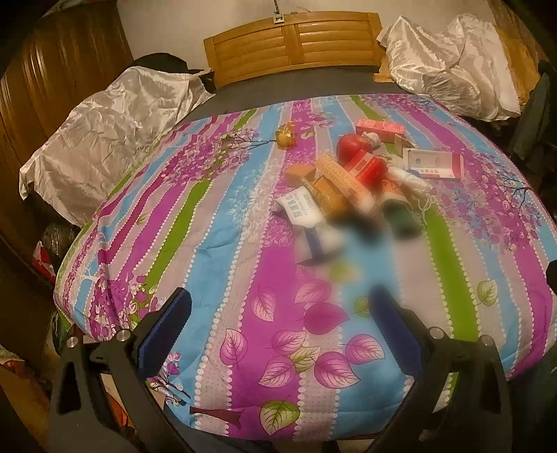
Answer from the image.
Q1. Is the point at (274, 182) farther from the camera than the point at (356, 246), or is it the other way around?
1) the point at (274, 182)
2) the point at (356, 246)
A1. 1) the point at (274, 182)

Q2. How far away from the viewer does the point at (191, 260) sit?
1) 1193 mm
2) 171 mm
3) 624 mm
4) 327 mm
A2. 4) 327 mm

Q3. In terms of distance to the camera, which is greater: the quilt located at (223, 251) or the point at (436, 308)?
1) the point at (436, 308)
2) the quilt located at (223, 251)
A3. 2) the quilt located at (223, 251)

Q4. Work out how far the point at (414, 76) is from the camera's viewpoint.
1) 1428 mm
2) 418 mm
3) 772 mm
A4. 3) 772 mm

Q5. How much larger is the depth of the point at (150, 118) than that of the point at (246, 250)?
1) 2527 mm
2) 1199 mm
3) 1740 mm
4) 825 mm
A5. 4) 825 mm

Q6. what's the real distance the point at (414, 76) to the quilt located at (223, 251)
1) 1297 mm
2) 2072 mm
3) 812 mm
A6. 1) 1297 mm

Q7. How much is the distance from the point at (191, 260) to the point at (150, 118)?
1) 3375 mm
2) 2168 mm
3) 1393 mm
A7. 3) 1393 mm

